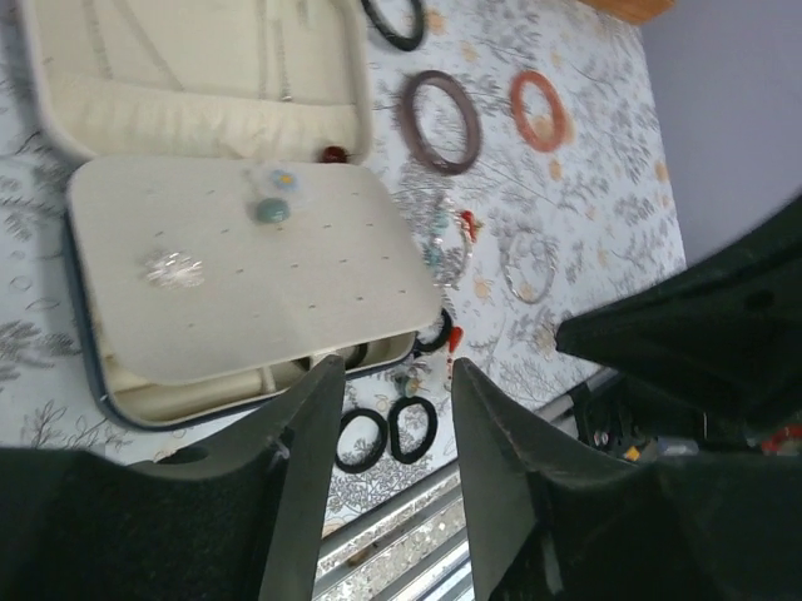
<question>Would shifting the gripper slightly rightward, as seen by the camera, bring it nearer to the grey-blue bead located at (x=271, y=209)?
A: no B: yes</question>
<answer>A</answer>
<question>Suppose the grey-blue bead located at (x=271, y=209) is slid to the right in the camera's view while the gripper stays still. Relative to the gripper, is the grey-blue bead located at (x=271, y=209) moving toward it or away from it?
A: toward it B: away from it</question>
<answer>A</answer>
